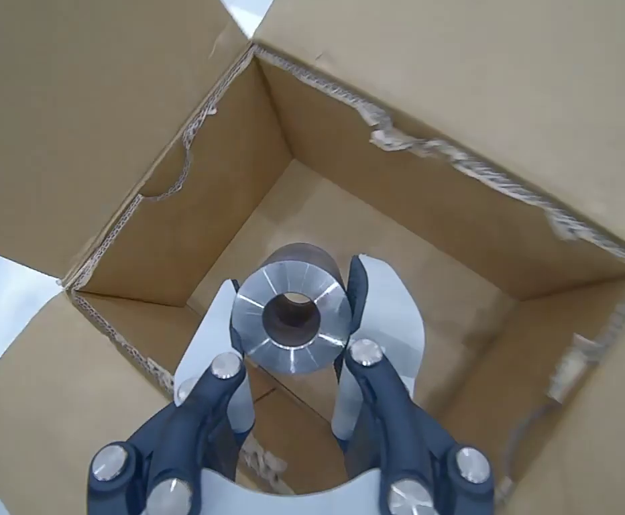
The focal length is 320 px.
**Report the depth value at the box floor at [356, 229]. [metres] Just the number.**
0.366

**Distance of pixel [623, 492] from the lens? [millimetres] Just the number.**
135

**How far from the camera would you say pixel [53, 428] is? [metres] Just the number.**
0.198

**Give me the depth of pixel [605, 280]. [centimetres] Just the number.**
19.4

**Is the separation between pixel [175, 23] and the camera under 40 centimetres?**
Yes.

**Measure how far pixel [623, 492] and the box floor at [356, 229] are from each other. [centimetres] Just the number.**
28.5

